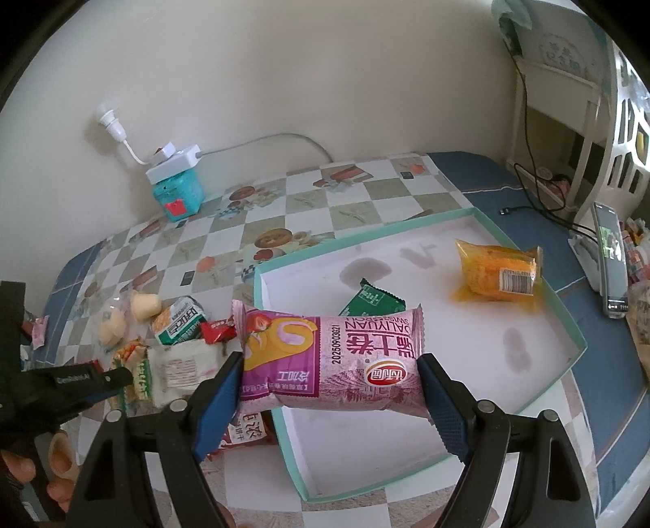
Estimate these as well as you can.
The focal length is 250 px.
Would point (367, 278) be more than 21 cm from the camera in this shot?
yep

Would point (335, 249) be more than 52 cm from the camera in this shot?
nope

Would point (311, 432) be more than 23 cm from the camera in this shot?
nope

Would point (512, 370) be more than 10 cm from the camera in this shot?
yep

Would point (479, 372) be more than 9 cm from the camera in this shot?
yep

Would point (309, 162) be more than 30 cm from the camera in this shot?
yep

